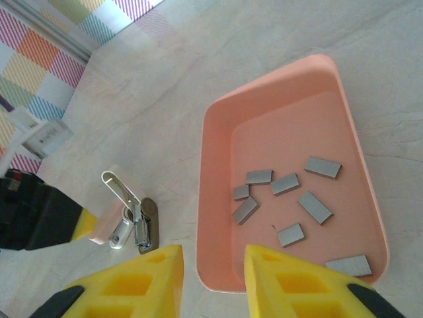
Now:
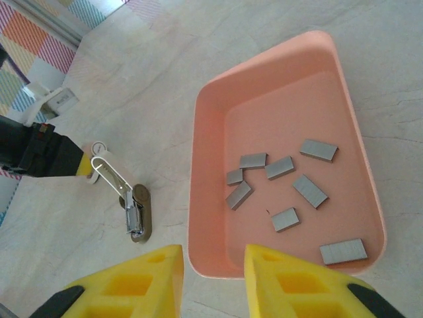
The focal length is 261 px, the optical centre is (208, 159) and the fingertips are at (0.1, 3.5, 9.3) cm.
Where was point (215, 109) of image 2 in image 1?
[222, 126]
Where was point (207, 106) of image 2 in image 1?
[215, 124]
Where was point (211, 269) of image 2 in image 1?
[218, 283]
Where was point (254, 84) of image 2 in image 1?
[260, 103]
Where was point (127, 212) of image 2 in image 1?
[135, 225]
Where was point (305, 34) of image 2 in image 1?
[308, 57]
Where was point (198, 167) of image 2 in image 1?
[206, 183]
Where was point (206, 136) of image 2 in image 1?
[213, 152]
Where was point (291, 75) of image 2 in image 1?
[295, 94]
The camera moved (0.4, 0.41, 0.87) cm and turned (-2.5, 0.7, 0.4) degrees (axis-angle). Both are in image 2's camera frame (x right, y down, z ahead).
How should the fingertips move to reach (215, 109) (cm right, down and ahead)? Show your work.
Same point in image 1: (222, 126)
Lens distortion: small
With the camera's turn undone = (222, 126) rotated by (2.5, -0.7, -0.4) degrees = (219, 114)
Parallax in y = 114 − 109 = 5 px, too small to triangulate
Estimated depth ≈ 27.4 cm
Right of the camera = (x − centre x) × depth / focal length = (215 − 208) × 27.4 / 261 = 0.7 cm
Down from the camera = (y − centre y) × depth / focal length = (109 − 159) × 27.4 / 261 = -5.2 cm
From the fingertips = (right, down, depth) − fingertips = (0.7, -5.2, 27.4) − (0.1, 3.5, 9.3) = (0.6, -8.7, 18.1) cm
Would the fingertips close on that exact spot? no
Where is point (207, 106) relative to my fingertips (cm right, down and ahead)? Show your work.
Same point in image 1: (215, 124)
Lens distortion: small
With the camera's turn undone = (215, 124) rotated by (2.5, -0.7, -0.4) degrees = (212, 112)
Parallax in y = 112 − 106 = 6 px, too small to triangulate
Estimated depth ≈ 26.6 cm
Right of the camera = (x − centre x) × depth / focal length = (207 − 208) × 26.6 / 261 = -0.1 cm
Down from the camera = (y − centre y) × depth / focal length = (106 − 159) × 26.6 / 261 = -5.4 cm
From the fingertips = (right, down, depth) − fingertips = (-0.1, -5.4, 26.6) − (0.1, 3.5, 9.3) = (-0.2, -8.9, 17.3) cm
Would the fingertips close on that exact spot? no
